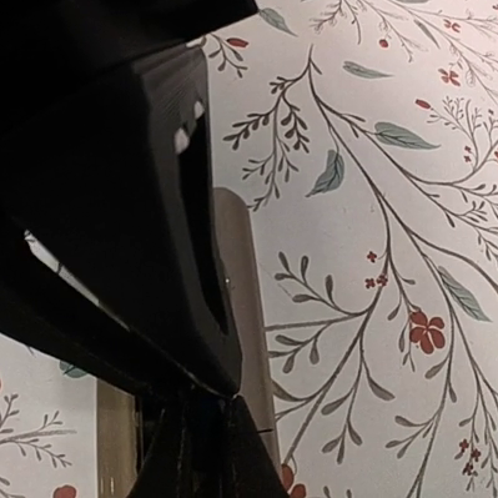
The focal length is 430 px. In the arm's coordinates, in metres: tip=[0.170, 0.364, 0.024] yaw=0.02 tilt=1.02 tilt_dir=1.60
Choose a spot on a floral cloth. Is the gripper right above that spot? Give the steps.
Floral cloth: pixel (406, 99)
Where the gripper would land: (206, 413)
Gap right in the image ≈ 0.101 m
Gap up in the image ≈ 0.135 m
Image right, in the arm's axes = (cos(yaw), sin(yaw)) = (cos(0.02), sin(0.02)) = (1.000, 0.020)
Image up, in the arm's axes = (-sin(yaw), cos(yaw)) = (-0.020, 1.000)
Move = gap right × image right + gap up × image up = 0.101 × (1.000, 0.020) + 0.135 × (-0.020, 1.000) = (0.098, 0.137) m
New position = tip + move = (0.170, 0.364) + (0.098, 0.137) = (0.268, 0.501) m
Length of the move = √(0.098² + 0.137²) = 0.168 m
Lined up (within 0.02 m)? 0.168 ≥ 0.02, so no
